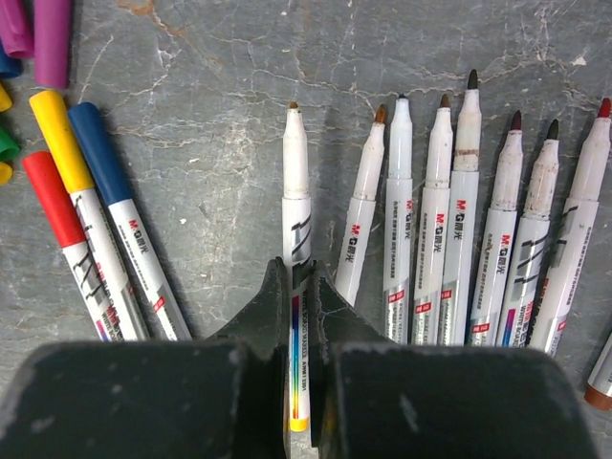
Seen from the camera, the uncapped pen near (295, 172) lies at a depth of 123 mm.
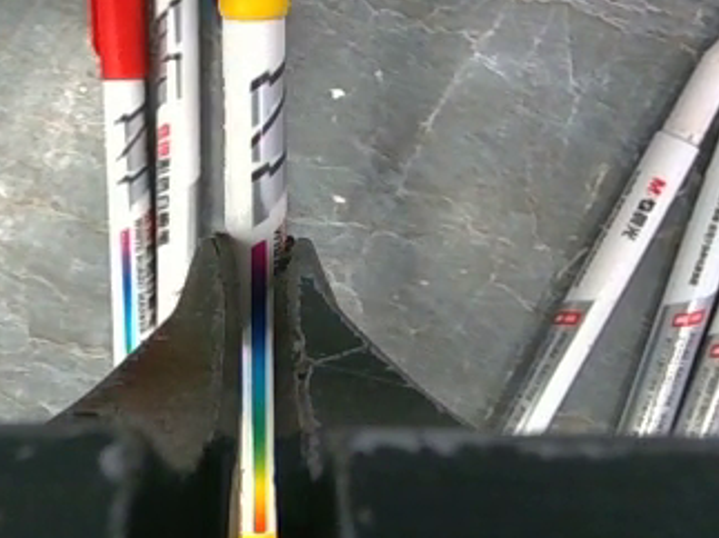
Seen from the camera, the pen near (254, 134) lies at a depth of 134 mm.
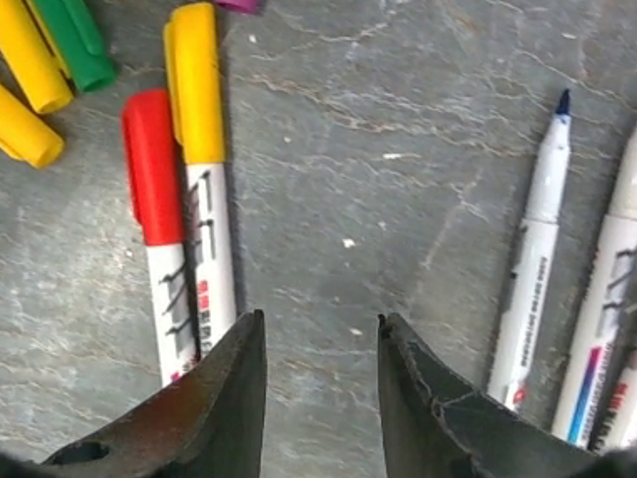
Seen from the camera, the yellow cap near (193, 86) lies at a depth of 174 mm.
